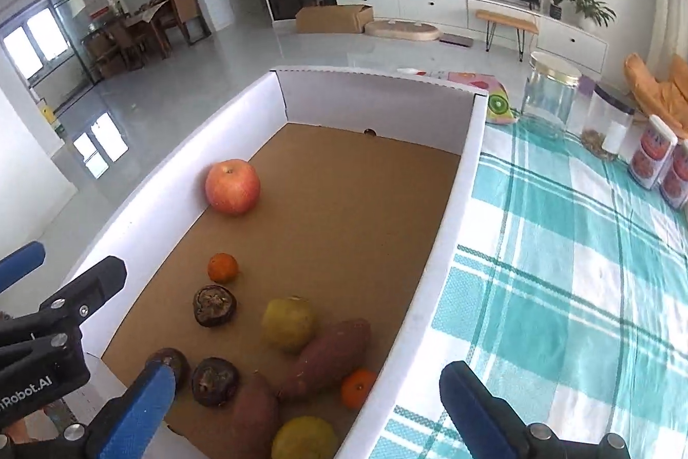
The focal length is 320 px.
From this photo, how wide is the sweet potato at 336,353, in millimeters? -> 37 mm
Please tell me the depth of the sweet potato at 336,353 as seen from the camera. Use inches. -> 9.1 in
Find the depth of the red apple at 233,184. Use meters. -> 0.336 m
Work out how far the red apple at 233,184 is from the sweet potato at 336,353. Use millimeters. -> 216 mm
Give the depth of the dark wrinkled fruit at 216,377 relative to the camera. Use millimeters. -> 250 mm
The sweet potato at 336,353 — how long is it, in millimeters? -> 91 mm
